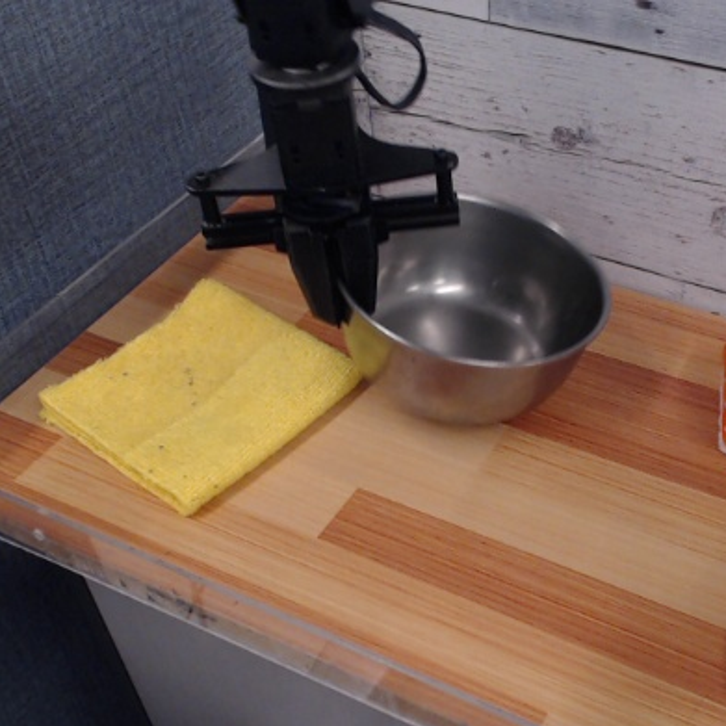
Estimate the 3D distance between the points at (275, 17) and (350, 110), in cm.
4.2
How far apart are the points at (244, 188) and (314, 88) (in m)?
0.06
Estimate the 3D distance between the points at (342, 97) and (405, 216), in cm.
6.0
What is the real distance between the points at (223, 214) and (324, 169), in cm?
5.1
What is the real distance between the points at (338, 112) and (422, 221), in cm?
6.1
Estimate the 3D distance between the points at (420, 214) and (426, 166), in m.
0.02
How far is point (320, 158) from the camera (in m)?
0.42
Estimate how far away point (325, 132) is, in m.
0.41
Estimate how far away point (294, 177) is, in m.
0.42
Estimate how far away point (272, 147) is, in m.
0.45
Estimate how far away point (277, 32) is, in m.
0.38
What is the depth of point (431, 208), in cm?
44.8
